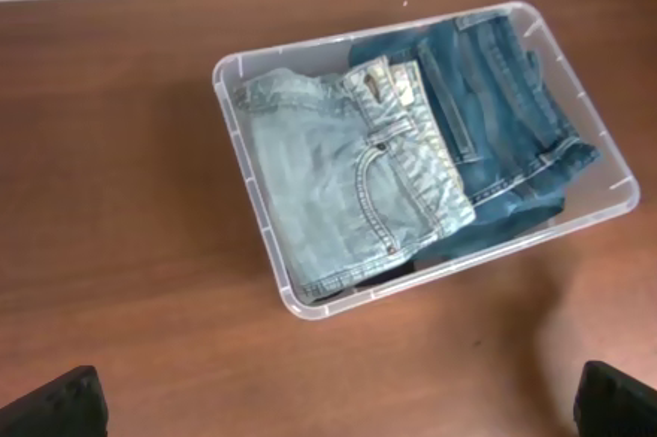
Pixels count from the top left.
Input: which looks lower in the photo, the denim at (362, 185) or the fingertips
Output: The fingertips.
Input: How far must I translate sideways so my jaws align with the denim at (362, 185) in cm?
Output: 1.7 cm to the right.
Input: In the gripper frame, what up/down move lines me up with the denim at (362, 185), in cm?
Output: 10.7 cm down.
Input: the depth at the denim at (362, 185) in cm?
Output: Approx. 47.4 cm.
